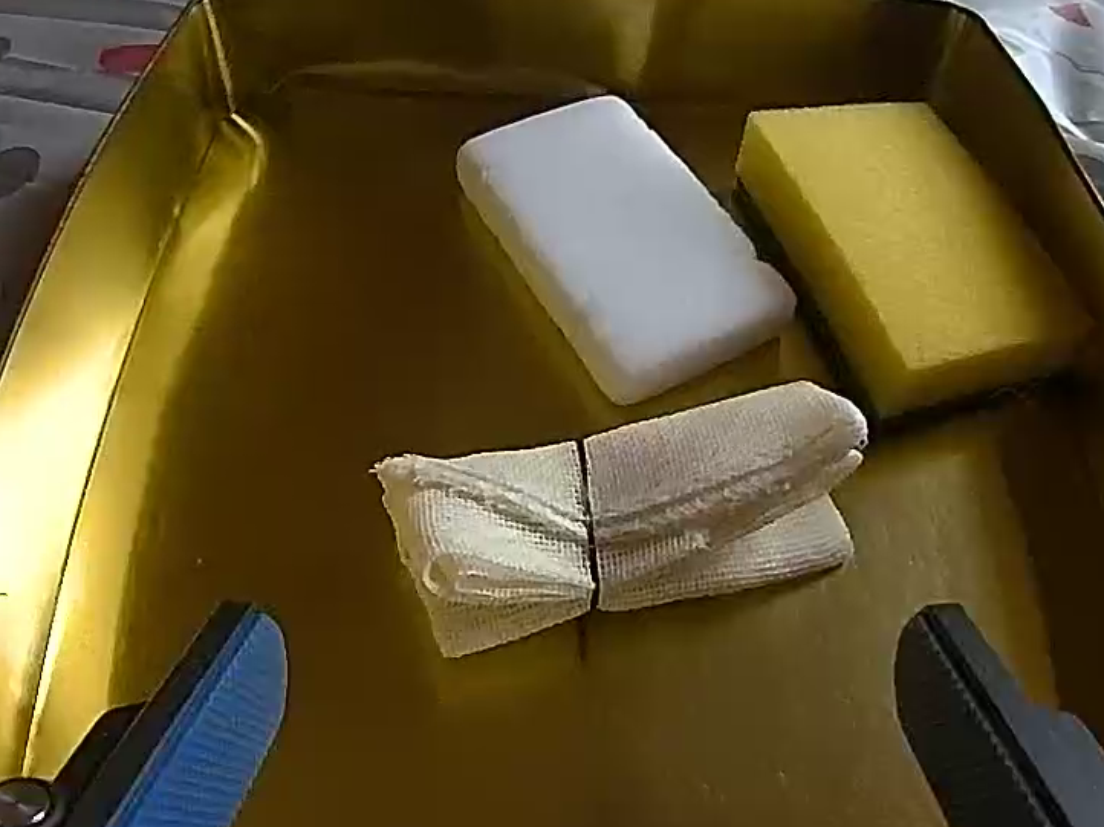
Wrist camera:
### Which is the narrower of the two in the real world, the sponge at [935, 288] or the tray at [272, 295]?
the sponge

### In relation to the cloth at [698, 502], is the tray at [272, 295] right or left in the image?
left

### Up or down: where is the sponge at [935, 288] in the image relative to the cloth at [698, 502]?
up

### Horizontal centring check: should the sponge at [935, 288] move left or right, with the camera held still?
left

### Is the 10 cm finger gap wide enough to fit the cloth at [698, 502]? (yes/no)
yes

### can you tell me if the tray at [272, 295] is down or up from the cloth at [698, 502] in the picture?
up

